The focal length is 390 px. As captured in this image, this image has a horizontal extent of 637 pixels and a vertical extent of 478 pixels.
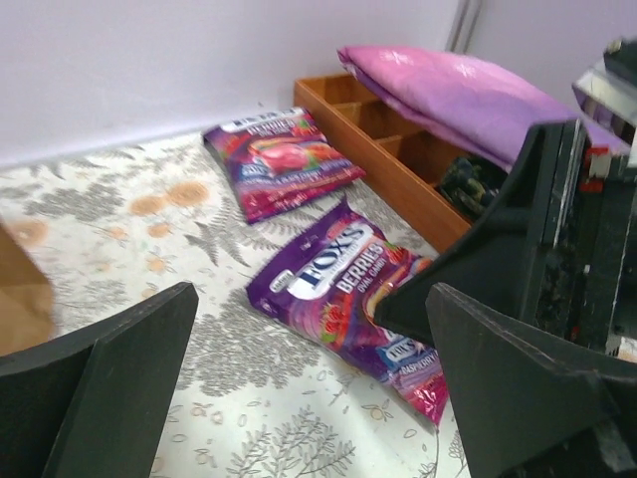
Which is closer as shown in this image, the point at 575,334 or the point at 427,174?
the point at 575,334

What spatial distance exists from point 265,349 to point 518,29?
0.610 metres

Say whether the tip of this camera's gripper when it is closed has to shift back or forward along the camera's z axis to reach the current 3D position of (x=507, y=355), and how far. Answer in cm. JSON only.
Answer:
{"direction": "back", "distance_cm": 5.8}

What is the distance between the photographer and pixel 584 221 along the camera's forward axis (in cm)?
16.2

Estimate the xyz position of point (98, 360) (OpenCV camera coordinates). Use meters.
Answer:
(-0.049, 0.025, 0.084)

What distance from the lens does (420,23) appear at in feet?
2.014

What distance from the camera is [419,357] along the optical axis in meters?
0.262

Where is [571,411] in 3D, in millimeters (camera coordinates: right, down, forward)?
(45, 30, 68)

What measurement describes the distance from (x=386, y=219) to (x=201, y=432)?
25.4 cm

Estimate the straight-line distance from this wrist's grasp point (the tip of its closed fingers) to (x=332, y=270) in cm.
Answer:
15.2

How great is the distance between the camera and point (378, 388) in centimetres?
26.5

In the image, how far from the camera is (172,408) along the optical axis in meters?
0.243

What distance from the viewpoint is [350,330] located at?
26.7 centimetres

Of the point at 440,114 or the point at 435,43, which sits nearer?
the point at 440,114

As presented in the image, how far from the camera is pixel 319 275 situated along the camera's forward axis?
0.299 metres

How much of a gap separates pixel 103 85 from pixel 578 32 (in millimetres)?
610

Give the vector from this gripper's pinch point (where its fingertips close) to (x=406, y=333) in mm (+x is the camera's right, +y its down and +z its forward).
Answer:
(46, 25, 42)

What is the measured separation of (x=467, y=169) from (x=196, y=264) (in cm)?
24.8

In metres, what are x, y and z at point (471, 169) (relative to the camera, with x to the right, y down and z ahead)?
(0.132, -0.066, 0.338)

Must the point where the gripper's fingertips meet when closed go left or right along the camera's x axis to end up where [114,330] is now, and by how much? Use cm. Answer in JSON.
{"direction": "left", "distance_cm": 4.8}

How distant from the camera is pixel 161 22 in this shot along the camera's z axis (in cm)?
41.8

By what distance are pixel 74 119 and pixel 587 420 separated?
521 millimetres

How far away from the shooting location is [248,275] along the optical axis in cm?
32.6

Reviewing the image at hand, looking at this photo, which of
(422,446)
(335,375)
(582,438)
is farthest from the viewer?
(335,375)

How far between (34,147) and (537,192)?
1.641 feet

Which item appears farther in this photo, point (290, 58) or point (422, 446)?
point (290, 58)

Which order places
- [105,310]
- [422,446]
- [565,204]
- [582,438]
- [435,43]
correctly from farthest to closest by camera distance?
[435,43] → [105,310] → [422,446] → [565,204] → [582,438]
